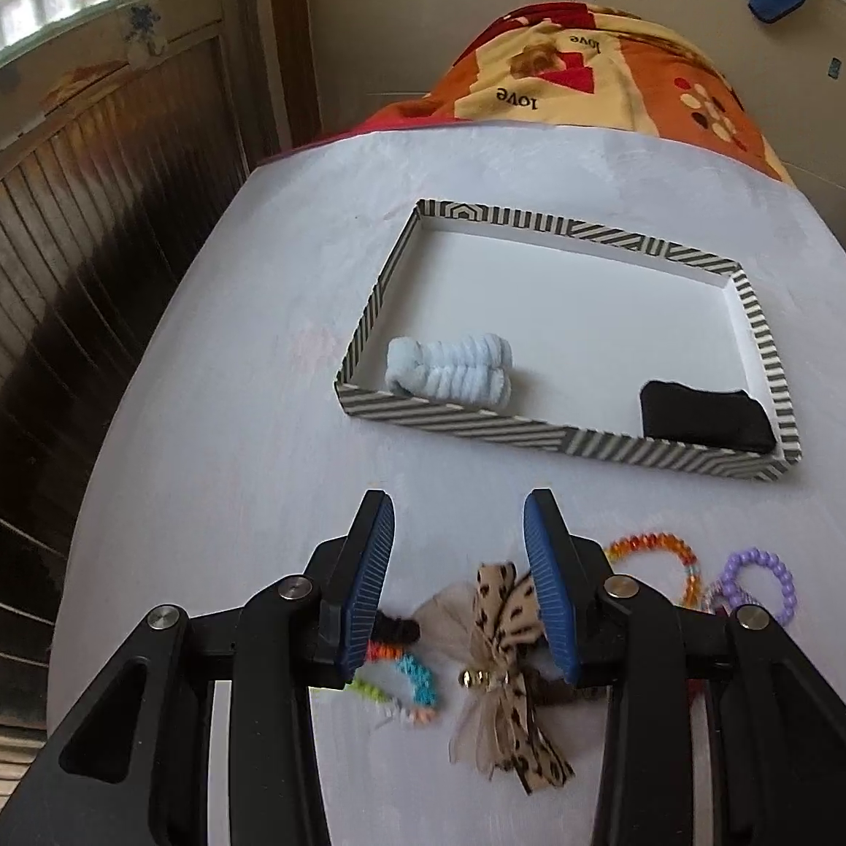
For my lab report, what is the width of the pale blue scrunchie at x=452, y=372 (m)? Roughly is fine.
0.04 meters

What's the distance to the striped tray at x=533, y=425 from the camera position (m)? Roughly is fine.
0.27 meters

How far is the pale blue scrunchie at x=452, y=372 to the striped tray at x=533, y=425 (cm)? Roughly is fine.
6 centimeters

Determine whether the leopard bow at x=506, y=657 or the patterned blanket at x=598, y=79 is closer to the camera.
The leopard bow

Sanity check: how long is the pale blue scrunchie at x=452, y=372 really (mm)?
78 millimeters

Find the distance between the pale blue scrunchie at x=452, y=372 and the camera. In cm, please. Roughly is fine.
28 centimeters

